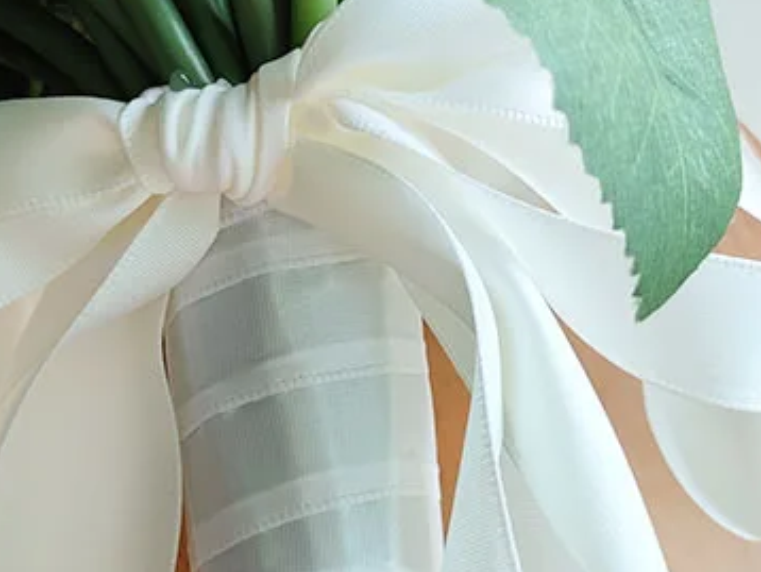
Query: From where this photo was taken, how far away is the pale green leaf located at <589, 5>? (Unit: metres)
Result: 0.423 m.
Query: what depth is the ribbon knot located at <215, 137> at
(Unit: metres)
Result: 0.470 m.
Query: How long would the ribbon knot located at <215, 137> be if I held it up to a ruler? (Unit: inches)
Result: 1.0 in.
